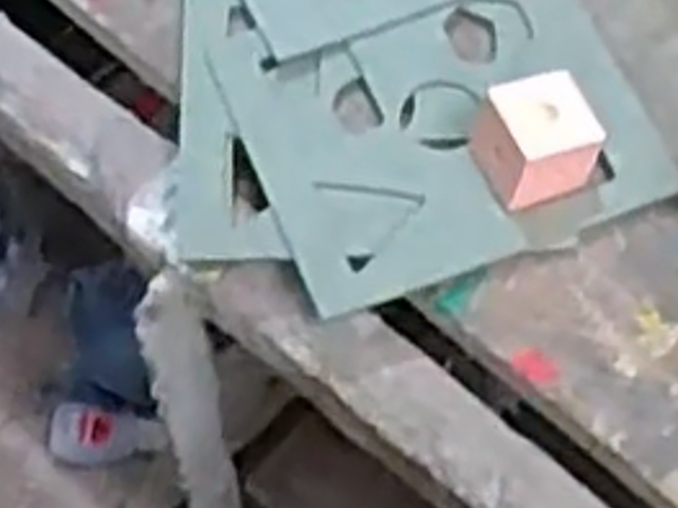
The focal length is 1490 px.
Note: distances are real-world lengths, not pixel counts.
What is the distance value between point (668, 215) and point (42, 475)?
44.3 centimetres

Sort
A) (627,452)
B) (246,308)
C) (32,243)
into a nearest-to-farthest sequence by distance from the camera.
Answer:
(627,452) → (246,308) → (32,243)

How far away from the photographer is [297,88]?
54.0 centimetres

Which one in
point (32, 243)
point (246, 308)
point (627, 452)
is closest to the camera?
point (627, 452)

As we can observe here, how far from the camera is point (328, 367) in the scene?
0.514m

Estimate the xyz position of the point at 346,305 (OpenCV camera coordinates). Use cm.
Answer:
(0.3, 1.7, 49.8)

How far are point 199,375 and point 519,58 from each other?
185mm

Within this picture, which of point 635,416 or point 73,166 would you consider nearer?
point 635,416

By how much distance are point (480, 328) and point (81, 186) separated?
6.39 inches

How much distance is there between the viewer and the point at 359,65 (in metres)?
0.543

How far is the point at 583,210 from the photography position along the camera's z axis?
51.2 centimetres

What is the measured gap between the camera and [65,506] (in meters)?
0.822

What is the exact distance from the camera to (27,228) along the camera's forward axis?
0.855 m

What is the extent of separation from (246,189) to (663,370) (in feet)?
0.518

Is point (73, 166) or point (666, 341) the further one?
point (73, 166)

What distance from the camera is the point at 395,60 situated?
0.544m

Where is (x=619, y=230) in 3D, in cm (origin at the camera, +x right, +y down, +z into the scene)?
(9.8, -0.8, 51.4)

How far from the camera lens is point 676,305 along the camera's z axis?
0.500 meters

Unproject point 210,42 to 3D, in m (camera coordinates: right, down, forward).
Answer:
(-0.048, -0.078, 0.552)

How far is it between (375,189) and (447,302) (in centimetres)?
4.7

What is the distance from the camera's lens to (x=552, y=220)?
51.0cm

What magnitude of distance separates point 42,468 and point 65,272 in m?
0.112

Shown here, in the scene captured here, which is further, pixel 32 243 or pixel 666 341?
pixel 32 243
